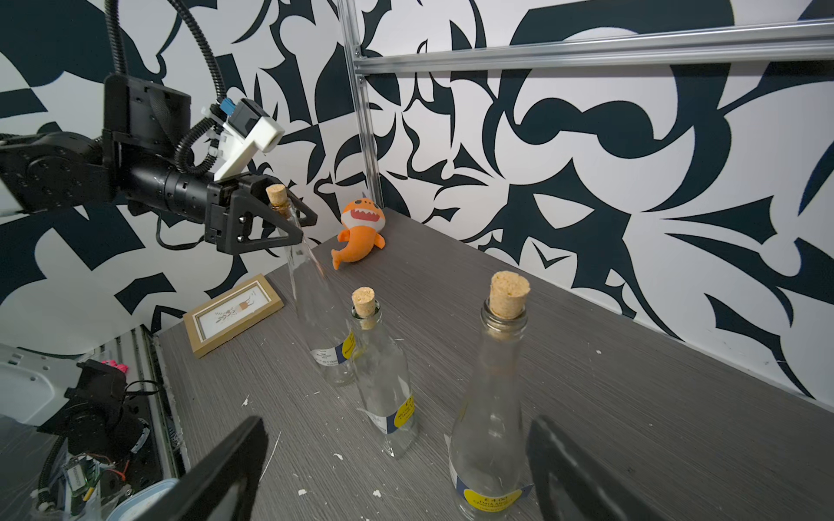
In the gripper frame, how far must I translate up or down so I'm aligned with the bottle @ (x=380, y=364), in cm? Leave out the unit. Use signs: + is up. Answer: -14.3
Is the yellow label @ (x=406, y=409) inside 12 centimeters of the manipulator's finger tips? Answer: no
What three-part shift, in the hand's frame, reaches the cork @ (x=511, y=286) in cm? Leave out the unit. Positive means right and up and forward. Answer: (6.2, 0.0, 8.4)
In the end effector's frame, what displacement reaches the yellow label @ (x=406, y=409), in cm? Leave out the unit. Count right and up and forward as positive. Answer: (0.4, -23.0, 18.9)
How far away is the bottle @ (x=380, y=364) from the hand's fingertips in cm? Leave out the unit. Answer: 22.5
